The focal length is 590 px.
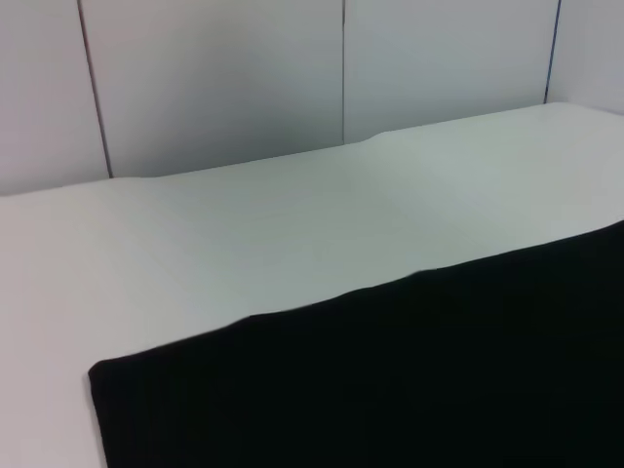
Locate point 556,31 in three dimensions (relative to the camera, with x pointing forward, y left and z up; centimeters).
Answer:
(99.1, -41.4, 34.1)

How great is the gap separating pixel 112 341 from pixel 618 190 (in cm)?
56.4

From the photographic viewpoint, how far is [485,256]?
54.8cm

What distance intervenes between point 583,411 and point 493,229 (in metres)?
0.259

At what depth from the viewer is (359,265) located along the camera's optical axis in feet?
1.779

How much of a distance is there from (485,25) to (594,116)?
0.735ft

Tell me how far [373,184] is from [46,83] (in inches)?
15.83

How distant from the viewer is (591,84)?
3.229ft

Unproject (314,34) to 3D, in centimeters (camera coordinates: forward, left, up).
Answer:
(81.2, -1.2, 27.7)

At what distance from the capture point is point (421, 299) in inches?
19.16

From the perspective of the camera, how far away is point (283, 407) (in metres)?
0.380

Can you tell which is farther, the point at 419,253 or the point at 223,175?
the point at 223,175

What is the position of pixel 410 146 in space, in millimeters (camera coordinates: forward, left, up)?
(842, -149, 129)

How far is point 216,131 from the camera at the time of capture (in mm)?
809

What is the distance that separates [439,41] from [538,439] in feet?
2.271

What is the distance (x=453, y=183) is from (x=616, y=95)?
1.406 feet

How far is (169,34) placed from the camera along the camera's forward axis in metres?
0.733

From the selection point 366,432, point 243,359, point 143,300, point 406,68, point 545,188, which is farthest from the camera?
point 406,68

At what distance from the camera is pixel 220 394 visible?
39.3cm

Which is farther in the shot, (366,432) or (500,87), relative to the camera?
(500,87)

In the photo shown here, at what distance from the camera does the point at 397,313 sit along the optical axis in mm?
471

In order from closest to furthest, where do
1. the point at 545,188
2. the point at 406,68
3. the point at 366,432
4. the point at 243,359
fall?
the point at 366,432 < the point at 243,359 < the point at 545,188 < the point at 406,68

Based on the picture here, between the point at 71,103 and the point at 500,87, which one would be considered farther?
the point at 500,87
